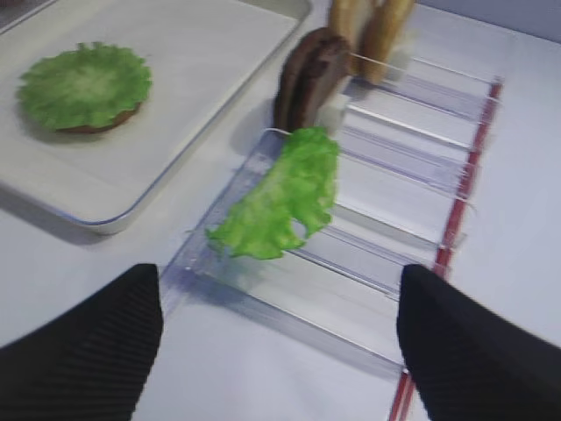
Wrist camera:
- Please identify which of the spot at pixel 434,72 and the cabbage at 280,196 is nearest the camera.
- the cabbage at 280,196
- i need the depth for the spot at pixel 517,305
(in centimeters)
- 31.0 cm from the camera.
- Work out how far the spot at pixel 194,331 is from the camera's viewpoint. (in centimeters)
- Close to 28.6 cm.
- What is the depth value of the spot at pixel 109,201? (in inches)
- It's 13.5 in away.
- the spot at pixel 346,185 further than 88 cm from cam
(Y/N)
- N.
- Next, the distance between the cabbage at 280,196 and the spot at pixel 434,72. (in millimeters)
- Roughly 295 mm.
